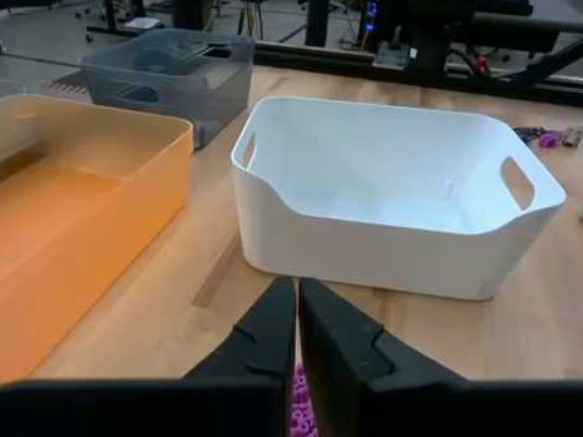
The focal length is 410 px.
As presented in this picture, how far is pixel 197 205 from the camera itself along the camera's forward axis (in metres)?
0.343

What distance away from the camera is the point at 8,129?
348mm

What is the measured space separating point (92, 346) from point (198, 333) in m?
0.059

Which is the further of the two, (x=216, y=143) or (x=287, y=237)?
(x=216, y=143)

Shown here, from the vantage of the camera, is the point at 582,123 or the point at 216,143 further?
the point at 582,123

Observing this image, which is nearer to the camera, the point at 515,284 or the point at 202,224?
the point at 515,284

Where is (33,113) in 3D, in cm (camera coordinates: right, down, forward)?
(-24.0, -9.8, 35.9)

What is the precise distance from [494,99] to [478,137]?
34.1 cm

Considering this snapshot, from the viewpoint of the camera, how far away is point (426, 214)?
1.141 feet

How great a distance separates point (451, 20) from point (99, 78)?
1.669 ft

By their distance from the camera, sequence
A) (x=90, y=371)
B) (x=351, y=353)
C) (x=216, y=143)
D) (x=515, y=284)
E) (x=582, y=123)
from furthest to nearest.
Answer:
(x=582, y=123)
(x=216, y=143)
(x=515, y=284)
(x=90, y=371)
(x=351, y=353)

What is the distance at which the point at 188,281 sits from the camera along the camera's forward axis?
0.266 m

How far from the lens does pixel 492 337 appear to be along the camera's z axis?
0.812 ft

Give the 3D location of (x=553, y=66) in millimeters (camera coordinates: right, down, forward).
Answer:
(378, -219, 616)

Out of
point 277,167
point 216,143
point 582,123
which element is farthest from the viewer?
point 582,123

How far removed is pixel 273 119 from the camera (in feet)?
1.131

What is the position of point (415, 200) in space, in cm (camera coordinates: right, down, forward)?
(10.8, -1.5, 36.4)

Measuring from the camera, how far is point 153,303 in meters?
0.248

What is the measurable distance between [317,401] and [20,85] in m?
3.734

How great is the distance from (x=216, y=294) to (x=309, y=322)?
18.1 cm

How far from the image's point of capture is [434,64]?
657 millimetres

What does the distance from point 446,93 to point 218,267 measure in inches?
19.75

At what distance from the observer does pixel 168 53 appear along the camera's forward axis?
1.857 ft
